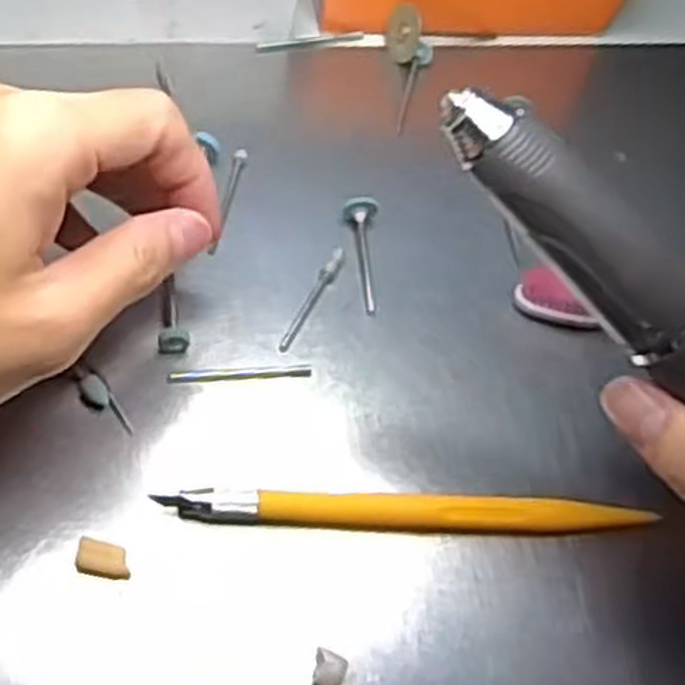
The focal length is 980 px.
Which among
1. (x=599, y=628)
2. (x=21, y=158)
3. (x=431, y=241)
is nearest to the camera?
(x=21, y=158)

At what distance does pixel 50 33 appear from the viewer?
14.09 inches

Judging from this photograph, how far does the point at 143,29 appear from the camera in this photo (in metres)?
0.36

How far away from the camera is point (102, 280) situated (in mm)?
228

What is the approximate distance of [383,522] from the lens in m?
0.28

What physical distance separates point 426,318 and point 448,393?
0.089ft

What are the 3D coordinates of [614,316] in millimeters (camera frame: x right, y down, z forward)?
(63, -6, 243)

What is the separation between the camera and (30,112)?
0.20 metres

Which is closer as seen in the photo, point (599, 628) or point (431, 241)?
point (599, 628)

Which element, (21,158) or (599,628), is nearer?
(21,158)

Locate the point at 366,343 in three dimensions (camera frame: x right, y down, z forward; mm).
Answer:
(7, 1, 314)

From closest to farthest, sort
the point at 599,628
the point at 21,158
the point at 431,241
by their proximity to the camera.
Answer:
1. the point at 21,158
2. the point at 599,628
3. the point at 431,241

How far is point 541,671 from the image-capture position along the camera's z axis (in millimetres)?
270

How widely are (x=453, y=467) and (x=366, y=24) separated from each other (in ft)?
0.63

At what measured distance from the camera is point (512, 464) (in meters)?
0.30

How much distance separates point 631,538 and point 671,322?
8.1 centimetres

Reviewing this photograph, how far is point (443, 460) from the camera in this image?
299mm

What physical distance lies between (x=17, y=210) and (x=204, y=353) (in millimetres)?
105

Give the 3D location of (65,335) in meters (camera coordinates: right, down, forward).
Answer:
(-0.064, -0.002, 0.221)

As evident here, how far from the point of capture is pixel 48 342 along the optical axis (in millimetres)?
218

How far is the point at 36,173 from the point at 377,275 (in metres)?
0.14

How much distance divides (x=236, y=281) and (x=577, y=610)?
142 millimetres
